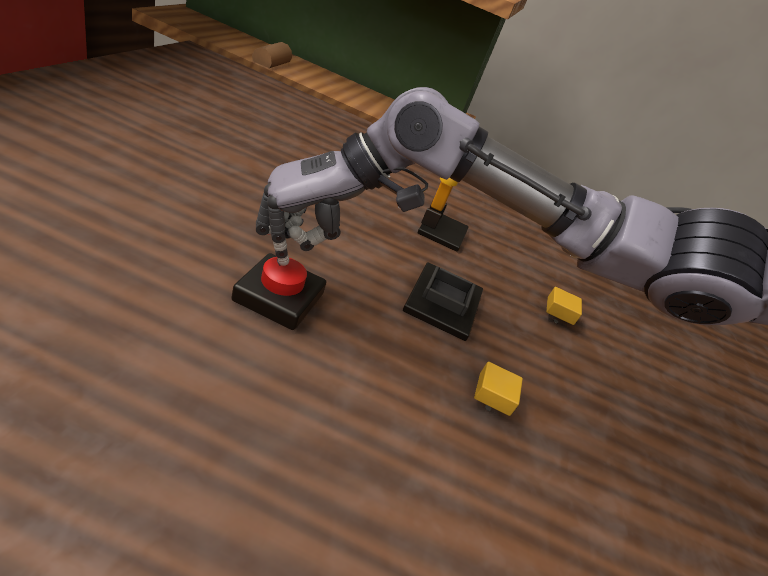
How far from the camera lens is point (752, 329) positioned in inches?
39.52

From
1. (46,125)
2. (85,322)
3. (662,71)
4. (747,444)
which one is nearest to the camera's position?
(85,322)

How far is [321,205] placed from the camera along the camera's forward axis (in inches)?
21.53

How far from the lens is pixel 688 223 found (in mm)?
465

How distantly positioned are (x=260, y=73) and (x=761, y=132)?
1570mm

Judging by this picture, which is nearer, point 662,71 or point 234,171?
point 234,171

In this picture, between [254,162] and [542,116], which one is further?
[542,116]

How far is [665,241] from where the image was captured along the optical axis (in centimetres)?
46.1

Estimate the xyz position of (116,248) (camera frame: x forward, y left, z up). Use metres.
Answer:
(0.620, 0.336, 0.050)

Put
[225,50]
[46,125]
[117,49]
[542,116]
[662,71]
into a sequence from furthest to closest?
[542,116] > [662,71] > [117,49] > [225,50] > [46,125]

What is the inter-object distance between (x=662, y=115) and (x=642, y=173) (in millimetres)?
203

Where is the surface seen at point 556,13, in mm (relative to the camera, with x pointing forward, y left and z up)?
(1602, -560, 892)

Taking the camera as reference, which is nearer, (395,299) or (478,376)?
(478,376)

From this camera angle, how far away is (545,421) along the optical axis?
0.623 meters

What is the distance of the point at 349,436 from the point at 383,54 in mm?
1110

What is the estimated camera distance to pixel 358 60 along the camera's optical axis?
1.339 metres

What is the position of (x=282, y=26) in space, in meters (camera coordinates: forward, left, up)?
(1.356, 0.279, 0.719)

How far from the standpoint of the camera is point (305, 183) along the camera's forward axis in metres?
0.534

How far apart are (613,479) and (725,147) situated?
5.043 ft

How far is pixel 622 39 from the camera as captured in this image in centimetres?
158.2

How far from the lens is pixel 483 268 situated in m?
0.858

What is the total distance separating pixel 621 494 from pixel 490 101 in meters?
1.544

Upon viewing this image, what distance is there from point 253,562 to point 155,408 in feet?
0.567
